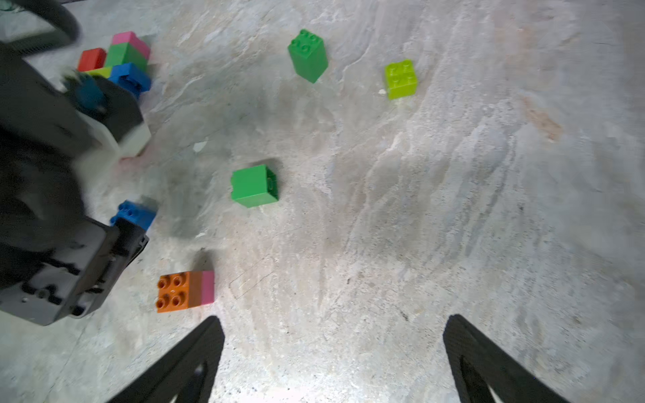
Prompt: I'd like to know the width of the green brick near (305, 48). I need it in inches. A rough figure will do.
Response: 2 in

Prompt: Farther one, the blue lego brick near (126, 70) or the orange brick near (180, 286)?
Response: the blue lego brick

Prompt: What distance is the green brick near (305, 48) from the camera at, in inches? A rough figure will do.
Response: 11 in

